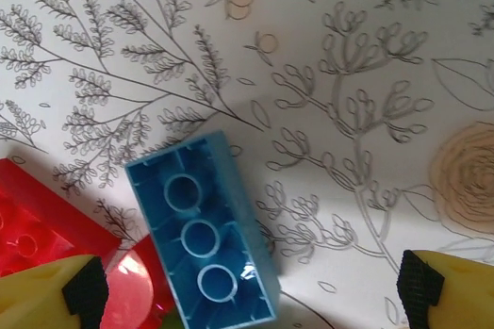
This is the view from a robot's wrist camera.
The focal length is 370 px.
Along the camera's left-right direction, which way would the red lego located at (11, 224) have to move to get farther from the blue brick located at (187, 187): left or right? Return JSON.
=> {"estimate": "left"}
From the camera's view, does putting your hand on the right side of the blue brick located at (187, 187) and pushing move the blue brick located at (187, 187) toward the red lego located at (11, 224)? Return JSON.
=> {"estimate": "yes"}
